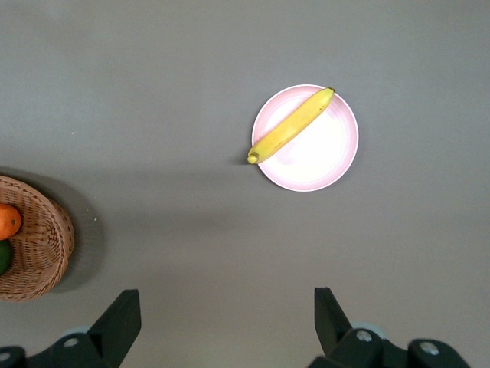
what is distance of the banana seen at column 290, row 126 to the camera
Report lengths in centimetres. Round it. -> 52 centimetres
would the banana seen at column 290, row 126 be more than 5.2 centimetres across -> no
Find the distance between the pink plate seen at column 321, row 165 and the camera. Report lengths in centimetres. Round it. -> 57 centimetres
